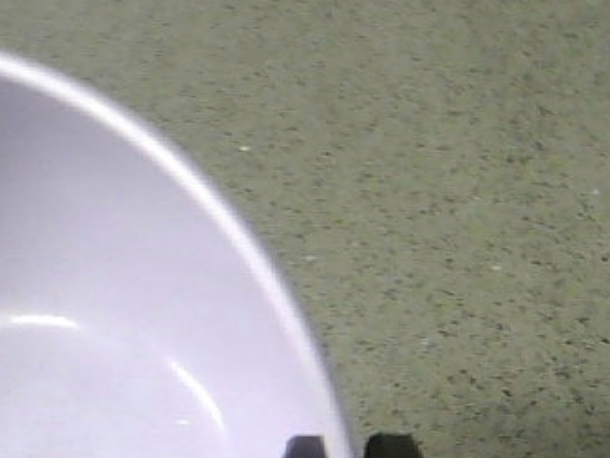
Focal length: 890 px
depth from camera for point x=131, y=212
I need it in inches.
About 5.8 inches.
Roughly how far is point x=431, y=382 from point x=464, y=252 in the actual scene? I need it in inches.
About 2.8 inches.
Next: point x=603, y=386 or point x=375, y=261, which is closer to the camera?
Point x=603, y=386.
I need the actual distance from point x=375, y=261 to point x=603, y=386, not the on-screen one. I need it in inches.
About 5.2 inches.
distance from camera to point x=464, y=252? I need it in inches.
About 17.2 inches.
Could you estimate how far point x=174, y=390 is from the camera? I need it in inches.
About 6.3 inches.
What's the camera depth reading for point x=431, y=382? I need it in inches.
About 15.9 inches.
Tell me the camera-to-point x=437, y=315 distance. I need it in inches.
About 16.7 inches.
